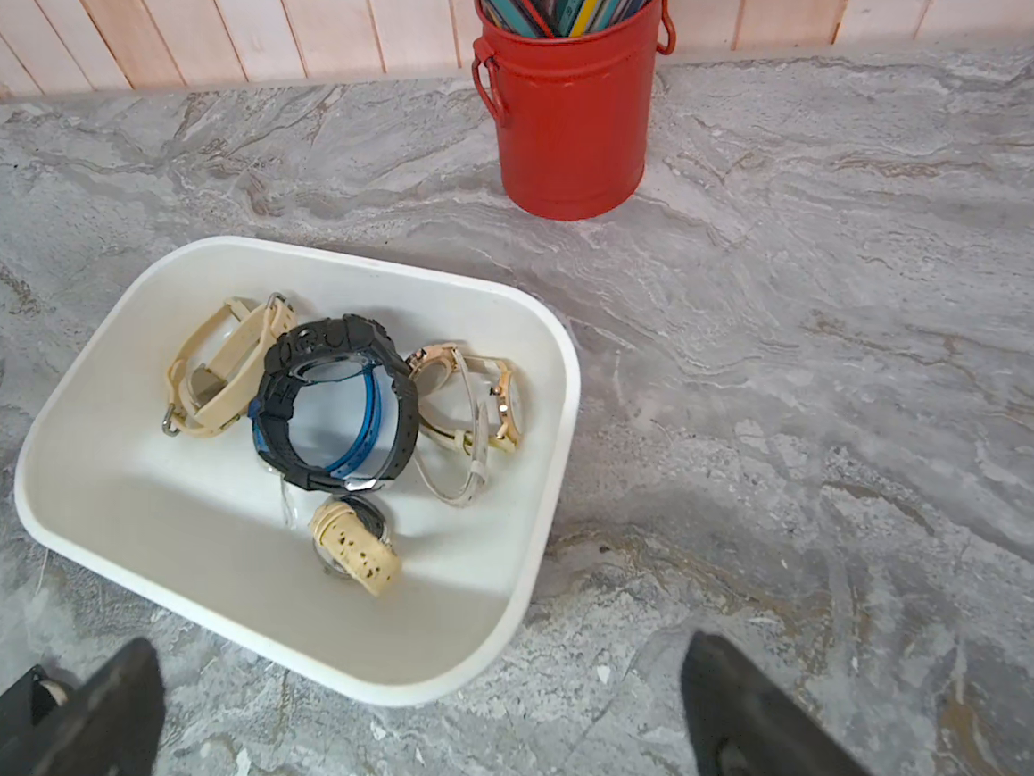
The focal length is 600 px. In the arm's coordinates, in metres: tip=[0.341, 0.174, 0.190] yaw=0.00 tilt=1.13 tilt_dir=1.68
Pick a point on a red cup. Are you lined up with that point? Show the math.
Red cup: pixel (571, 119)
Spot straight below the gripper: (536, 764)
Offset right in the image ≈ 0.051 m
Offset up in the image ≈ 0.263 m
Image right, in the arm's axes = (cos(yaw), sin(yaw)) = (cos(0.00), sin(0.00)) = (1.000, 0.000)
Image up, in the arm's axes = (-sin(yaw), cos(yaw)) = (0.000, 1.000)
Move = offset right * image right + offset up * image up = 0.051 * (1.000, 0.000) + 0.263 * (0.000, 1.000) = (0.051, 0.263) m
New position = tip + move = (0.341, 0.174) + (0.051, 0.263) = (0.392, 0.437) m
Length of the move = sqrt(0.051^2 + 0.263^2) = 0.268 m
Lined up (within 0.02 m)? 0.268 >= 0.02, so no
